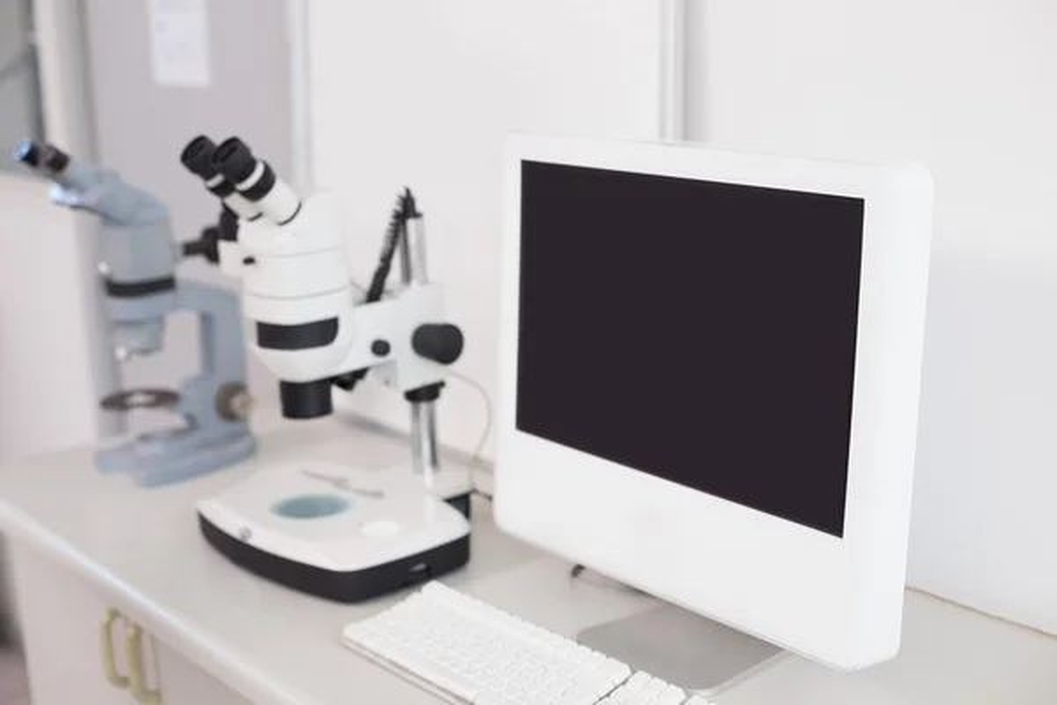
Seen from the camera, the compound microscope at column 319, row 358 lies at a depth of 1.8 metres.
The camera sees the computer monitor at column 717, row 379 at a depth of 1.5 metres.
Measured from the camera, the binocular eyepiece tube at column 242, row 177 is 1.7 metres away.
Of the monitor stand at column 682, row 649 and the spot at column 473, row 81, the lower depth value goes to the monitor stand at column 682, row 649.
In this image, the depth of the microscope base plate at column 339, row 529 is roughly 1.8 metres.
